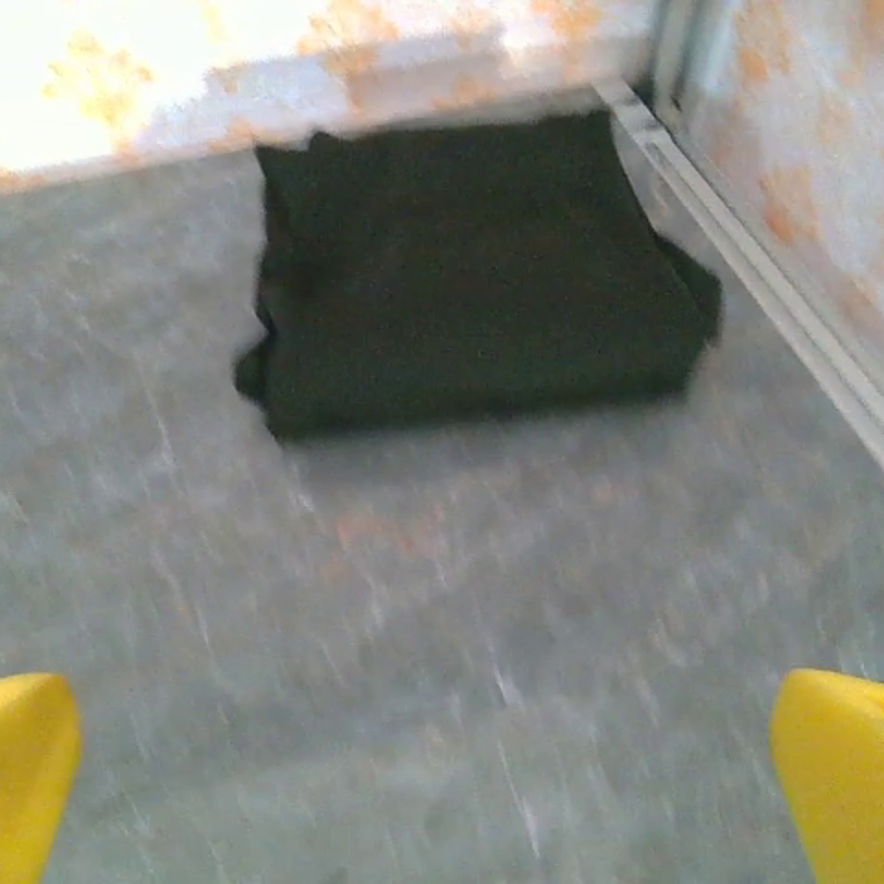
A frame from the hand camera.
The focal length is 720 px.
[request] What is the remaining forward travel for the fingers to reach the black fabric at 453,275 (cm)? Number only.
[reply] 21.0
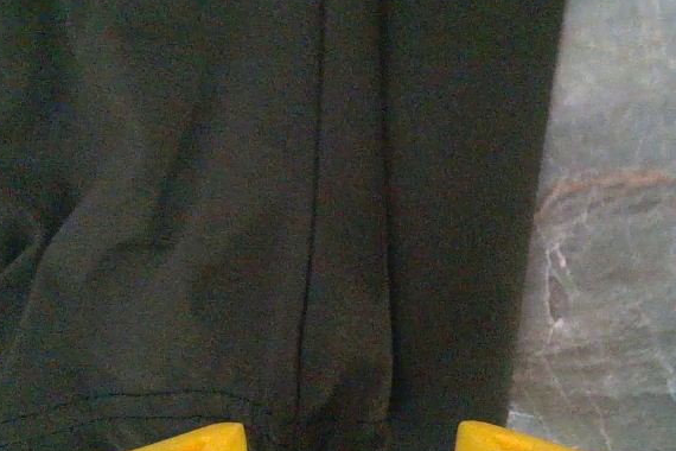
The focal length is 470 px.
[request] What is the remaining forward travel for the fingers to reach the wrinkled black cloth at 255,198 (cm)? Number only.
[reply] 4.1
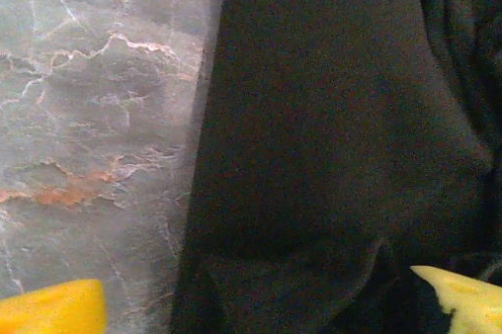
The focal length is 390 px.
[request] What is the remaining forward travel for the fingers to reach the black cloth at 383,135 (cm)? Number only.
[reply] 4.3
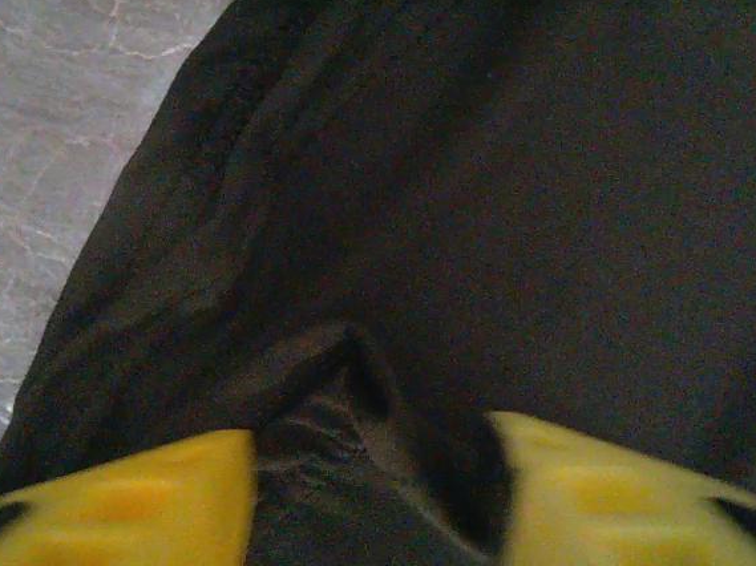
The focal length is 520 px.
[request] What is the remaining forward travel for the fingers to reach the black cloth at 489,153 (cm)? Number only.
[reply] 4.2
